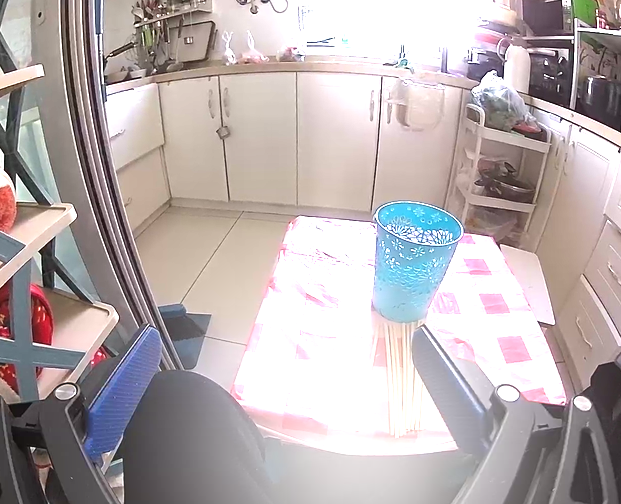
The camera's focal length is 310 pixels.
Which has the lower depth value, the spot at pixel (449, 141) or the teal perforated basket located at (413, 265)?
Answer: The nearer one is the teal perforated basket located at (413, 265).
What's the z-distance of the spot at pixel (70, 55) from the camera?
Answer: Roughly 0.25 m from the viewpoint.
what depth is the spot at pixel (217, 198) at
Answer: The spot at pixel (217, 198) sits about 1.59 m away.
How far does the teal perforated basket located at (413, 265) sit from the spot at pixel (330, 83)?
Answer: It comes to 1.08 m.
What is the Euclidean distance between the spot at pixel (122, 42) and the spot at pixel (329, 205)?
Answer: It's about 1.72 m.
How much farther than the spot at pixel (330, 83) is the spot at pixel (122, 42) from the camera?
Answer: The spot at pixel (122, 42) sits 0.21 m further back.
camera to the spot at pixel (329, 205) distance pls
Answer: Maybe 1.53 m.
